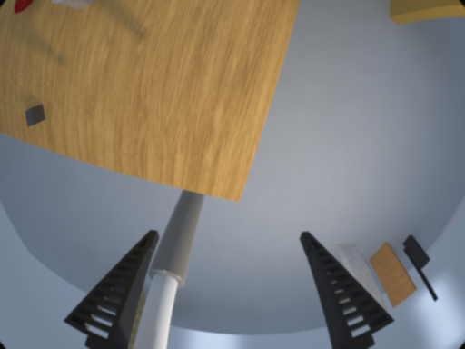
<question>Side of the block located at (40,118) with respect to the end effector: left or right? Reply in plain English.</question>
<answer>With respect to the fingers, the block located at (40,118) is located on the left.</answer>
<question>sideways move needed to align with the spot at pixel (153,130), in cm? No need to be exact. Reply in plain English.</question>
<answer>I need to move sideways to line up with the spot at pixel (153,130), and the move is 10 cm left.</answer>
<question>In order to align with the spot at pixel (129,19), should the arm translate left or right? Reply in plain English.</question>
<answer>Compared with the jaws, the spot at pixel (129,19) is off to the left.</answer>
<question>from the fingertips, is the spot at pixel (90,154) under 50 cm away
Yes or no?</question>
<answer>Yes</answer>
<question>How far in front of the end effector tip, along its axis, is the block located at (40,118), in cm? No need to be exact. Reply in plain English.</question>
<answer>In the gripper's forward direction, the gap from the tips to the block located at (40,118) measures 13 cm.</answer>
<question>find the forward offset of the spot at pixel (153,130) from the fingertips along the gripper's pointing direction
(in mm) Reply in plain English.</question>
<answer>Ignoring sideways offset, the spot at pixel (153,130) is ahead of the fingertips along the approach axis by 131 mm.</answer>
